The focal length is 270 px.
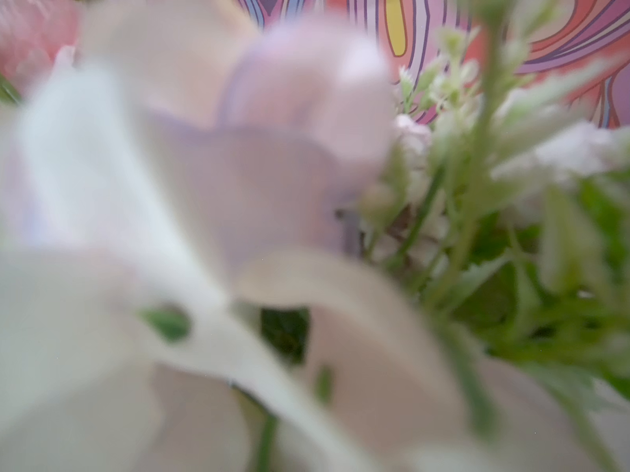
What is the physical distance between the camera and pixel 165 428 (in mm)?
79

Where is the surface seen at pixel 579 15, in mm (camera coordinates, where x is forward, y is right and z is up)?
(413, 361, 286)

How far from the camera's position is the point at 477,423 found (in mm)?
77

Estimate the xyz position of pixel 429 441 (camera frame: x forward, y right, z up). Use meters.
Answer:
(0.075, 0.030, -0.051)

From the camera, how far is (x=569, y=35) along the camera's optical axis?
16.88 inches

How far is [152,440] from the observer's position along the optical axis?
7.6 cm

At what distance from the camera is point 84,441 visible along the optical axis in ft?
0.218

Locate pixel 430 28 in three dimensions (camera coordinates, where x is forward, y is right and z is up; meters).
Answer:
(0.459, 0.187, 0.320)

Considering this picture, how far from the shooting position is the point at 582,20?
41.5cm

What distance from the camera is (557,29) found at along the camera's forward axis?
1.399ft

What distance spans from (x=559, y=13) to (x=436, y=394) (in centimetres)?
56.4

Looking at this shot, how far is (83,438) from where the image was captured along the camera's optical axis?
0.219 feet

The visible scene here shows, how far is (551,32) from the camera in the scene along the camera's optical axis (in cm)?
43.0
